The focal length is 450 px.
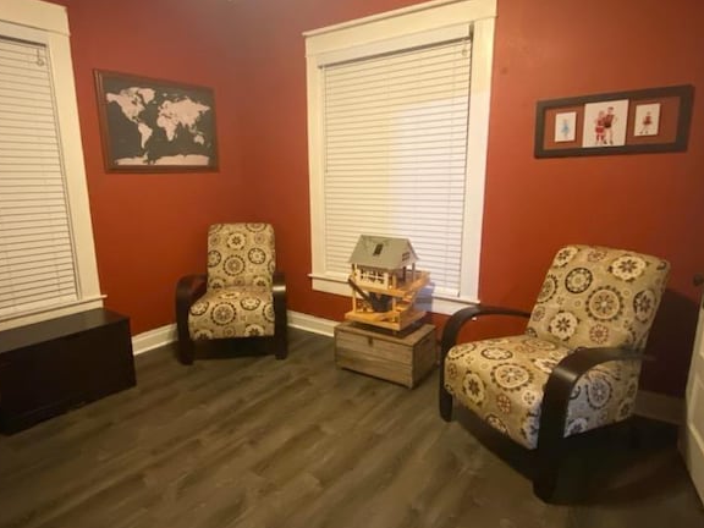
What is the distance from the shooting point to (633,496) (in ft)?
5.86

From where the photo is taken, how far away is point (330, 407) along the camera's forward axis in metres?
2.52

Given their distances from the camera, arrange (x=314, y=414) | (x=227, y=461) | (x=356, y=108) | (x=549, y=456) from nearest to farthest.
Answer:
(x=549, y=456) → (x=227, y=461) → (x=314, y=414) → (x=356, y=108)

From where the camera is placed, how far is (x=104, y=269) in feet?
9.97

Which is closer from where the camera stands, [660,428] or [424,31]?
[660,428]

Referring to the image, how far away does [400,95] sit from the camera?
2977 millimetres

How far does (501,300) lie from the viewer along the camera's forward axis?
2.79 m

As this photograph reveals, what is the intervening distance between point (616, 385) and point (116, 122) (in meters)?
3.26

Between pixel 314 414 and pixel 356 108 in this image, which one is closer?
pixel 314 414

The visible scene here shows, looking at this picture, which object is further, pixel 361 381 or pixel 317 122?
pixel 317 122

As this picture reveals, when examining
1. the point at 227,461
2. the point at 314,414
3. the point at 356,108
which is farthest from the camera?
the point at 356,108

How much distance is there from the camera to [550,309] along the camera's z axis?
2288mm

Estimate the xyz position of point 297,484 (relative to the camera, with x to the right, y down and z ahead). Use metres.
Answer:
(-0.23, 0.95, 1.89)

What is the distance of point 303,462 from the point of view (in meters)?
2.04

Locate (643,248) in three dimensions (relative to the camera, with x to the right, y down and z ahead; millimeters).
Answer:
(1503, -78, 2293)

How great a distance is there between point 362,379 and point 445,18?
7.40 ft

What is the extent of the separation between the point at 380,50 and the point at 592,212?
1669 millimetres

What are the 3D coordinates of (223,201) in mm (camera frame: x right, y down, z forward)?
(-1084, -528, 3754)

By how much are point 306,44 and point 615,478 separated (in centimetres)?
323

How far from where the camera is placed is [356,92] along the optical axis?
3.17 meters

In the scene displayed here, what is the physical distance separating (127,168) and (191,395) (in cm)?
162

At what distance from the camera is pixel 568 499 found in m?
1.78

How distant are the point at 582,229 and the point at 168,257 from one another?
284 centimetres
